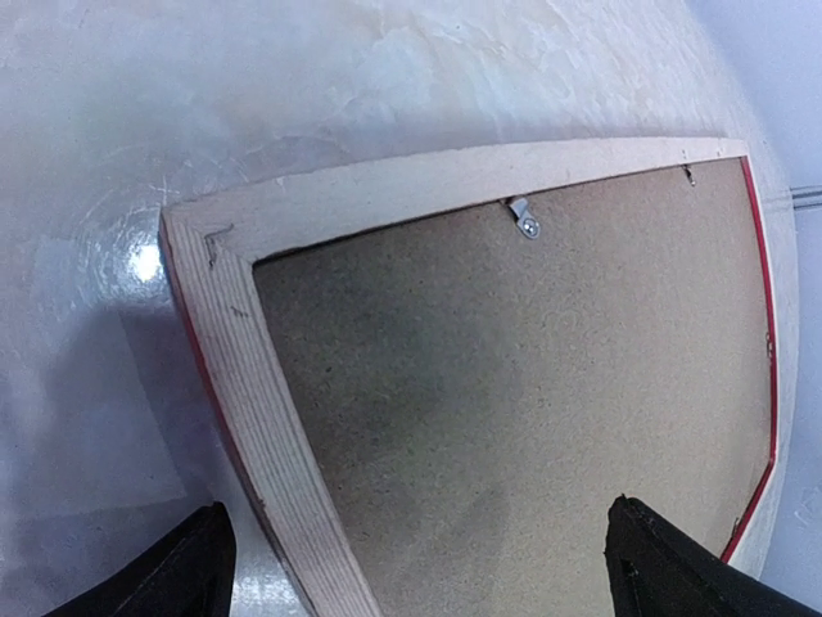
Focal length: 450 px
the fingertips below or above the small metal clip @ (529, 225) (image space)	below
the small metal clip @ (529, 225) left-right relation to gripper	right
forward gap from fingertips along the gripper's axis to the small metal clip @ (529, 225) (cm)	8
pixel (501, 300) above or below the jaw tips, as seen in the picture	above
